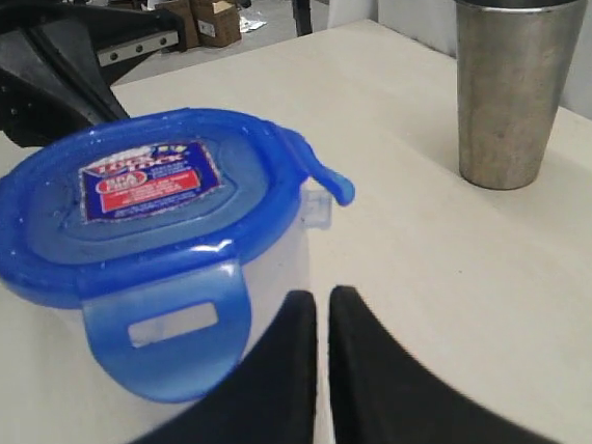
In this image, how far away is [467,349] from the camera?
0.30 metres

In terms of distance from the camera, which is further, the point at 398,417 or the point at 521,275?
the point at 521,275

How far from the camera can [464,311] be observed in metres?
0.32

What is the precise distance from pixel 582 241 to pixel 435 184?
118 mm

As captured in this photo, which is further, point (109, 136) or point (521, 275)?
point (521, 275)

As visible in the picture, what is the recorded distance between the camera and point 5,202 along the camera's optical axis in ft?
0.47

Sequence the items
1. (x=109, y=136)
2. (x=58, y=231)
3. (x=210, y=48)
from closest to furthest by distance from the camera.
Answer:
(x=58, y=231)
(x=109, y=136)
(x=210, y=48)

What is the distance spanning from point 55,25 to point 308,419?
0.774 ft

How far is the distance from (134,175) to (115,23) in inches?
6.65

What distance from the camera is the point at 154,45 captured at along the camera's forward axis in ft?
0.96

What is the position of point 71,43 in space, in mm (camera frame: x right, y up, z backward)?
(-102, 81, -233)

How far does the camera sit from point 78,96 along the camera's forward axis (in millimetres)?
222

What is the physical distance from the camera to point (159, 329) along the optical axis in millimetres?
111

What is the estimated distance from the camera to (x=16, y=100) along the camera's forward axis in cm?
24.3

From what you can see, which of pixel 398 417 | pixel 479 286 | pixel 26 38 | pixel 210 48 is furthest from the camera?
pixel 210 48

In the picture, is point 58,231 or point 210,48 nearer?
point 58,231

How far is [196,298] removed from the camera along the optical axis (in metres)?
0.11

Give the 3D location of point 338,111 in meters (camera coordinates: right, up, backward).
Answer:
(0.046, 0.122, -0.561)

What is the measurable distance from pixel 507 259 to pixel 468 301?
0.05m

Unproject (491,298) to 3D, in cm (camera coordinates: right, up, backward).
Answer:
(12.4, -4.8, -32.7)

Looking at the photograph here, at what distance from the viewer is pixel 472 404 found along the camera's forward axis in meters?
0.07

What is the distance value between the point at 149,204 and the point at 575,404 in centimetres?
24.9

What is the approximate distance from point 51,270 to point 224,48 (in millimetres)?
3401
